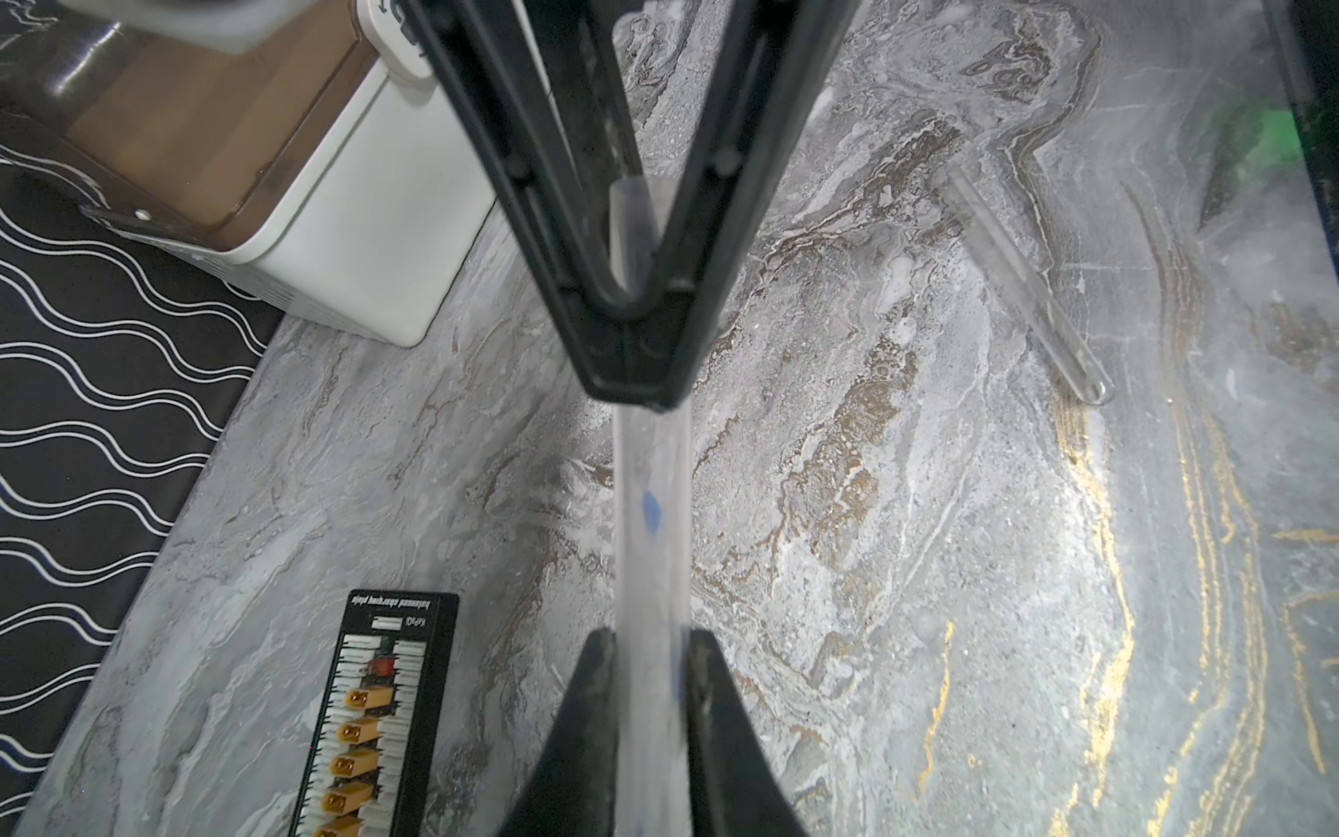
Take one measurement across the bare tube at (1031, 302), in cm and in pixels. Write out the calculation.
Actual span ≈ 14.8 cm
Edge pixels: (936, 177), (1106, 400)
Span in the image = sqrt((1106 - 936)^2 + (400 - 177)^2) = 280 px
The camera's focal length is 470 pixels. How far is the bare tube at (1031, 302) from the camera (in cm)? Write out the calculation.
Depth = focal length * actual span / span in the image = 470 * 14.8 / 280 = 24.8 cm
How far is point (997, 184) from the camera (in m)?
0.28
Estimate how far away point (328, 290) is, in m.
0.30
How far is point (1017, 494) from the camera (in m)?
0.22
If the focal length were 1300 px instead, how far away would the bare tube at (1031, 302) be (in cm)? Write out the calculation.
Depth = focal length * actual span / span in the image = 1300 * 14.8 / 280 = 68.7 cm
